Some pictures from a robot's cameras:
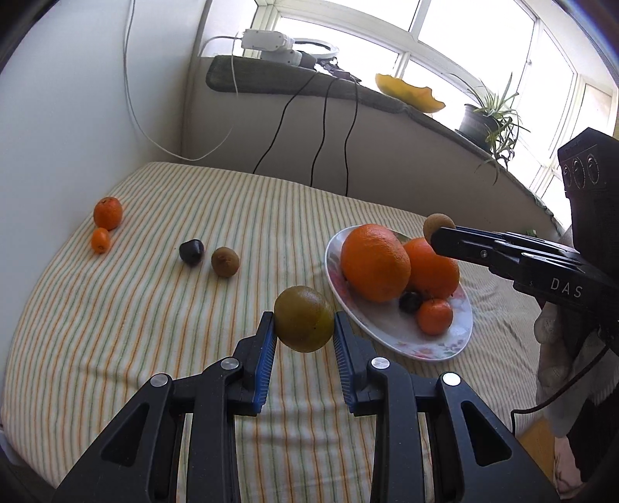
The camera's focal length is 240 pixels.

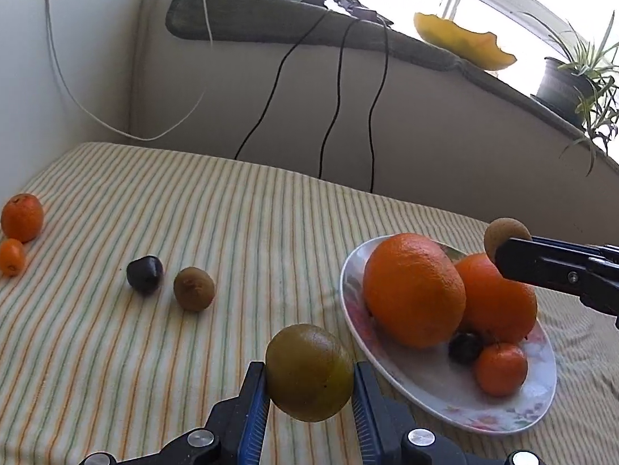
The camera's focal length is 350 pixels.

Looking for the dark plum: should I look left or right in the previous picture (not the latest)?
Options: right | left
right
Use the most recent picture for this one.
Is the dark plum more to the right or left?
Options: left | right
right
